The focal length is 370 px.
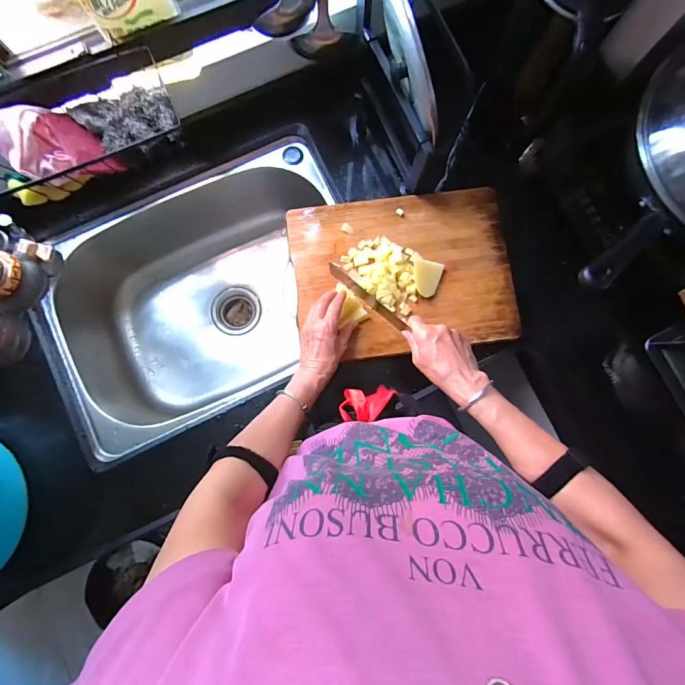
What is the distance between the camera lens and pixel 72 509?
0.642m

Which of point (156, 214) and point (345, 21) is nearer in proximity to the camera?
point (345, 21)

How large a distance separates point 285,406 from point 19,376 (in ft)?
1.697

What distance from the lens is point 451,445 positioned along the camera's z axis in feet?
1.177

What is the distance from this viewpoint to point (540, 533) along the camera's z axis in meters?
0.234

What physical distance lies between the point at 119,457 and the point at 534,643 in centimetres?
64.2

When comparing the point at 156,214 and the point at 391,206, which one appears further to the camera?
the point at 156,214

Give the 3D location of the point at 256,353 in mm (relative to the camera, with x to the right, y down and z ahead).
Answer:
(-194, 25, 831)

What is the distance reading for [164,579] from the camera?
0.260 m

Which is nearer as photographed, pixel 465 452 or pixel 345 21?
pixel 465 452

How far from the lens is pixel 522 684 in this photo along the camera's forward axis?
163 millimetres

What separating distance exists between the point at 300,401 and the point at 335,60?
2.388 feet

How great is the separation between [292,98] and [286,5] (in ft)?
1.395

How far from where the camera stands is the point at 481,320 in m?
0.620

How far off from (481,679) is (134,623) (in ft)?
0.687

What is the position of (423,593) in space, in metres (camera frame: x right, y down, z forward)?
(0.043, 0.134, 0.197)

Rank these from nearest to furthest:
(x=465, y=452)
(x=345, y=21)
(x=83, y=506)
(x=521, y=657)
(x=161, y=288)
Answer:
(x=521, y=657) < (x=465, y=452) < (x=345, y=21) < (x=83, y=506) < (x=161, y=288)

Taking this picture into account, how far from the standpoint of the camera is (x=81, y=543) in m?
0.649

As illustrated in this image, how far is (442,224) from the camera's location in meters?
0.645

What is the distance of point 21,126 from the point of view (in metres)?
0.443

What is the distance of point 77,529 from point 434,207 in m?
0.846

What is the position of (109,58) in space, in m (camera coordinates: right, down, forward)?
(-0.286, -0.348, 0.450)

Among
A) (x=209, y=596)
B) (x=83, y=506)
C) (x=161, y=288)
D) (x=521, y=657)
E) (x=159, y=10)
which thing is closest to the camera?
(x=521, y=657)
